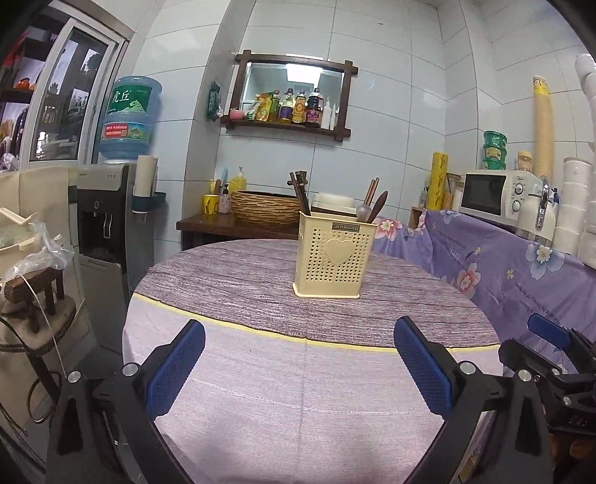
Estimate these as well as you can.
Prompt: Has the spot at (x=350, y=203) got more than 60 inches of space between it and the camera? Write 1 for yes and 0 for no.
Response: 0

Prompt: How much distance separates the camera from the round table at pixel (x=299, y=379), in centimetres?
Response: Around 23.4 centimetres.

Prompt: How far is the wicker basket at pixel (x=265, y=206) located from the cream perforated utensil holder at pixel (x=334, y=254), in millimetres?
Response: Around 626 millimetres.

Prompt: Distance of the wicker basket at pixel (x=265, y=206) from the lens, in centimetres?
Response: Around 99.0 centimetres.

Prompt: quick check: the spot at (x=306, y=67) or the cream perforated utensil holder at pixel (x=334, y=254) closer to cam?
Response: The cream perforated utensil holder at pixel (x=334, y=254).

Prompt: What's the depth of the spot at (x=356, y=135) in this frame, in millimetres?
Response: Around 1325 millimetres.

